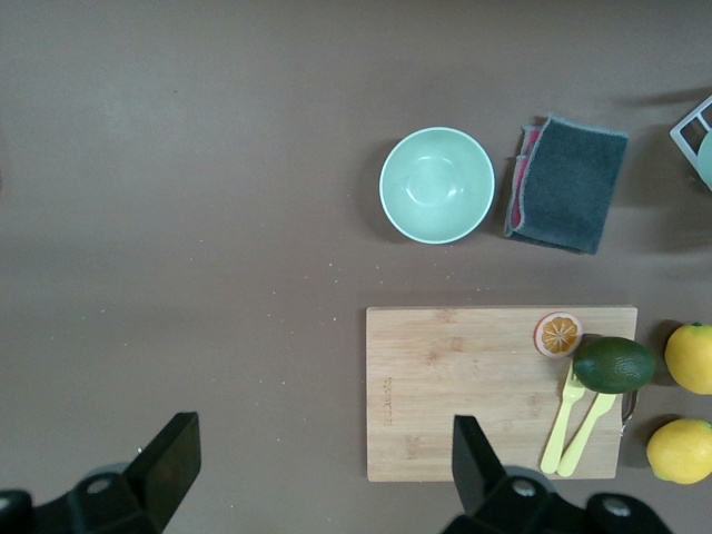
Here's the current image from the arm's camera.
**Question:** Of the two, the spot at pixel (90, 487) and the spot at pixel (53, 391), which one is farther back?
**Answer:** The spot at pixel (53, 391), I'd say.

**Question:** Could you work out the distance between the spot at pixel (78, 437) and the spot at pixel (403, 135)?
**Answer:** Close to 57.4 centimeters.

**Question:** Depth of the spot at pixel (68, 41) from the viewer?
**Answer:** Roughly 46.8 centimeters from the viewpoint.

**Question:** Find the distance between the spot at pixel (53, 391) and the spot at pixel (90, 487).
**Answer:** Somewhere around 57.1 centimeters.

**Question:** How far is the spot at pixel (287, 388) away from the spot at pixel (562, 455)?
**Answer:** It comes to 36.6 centimeters.

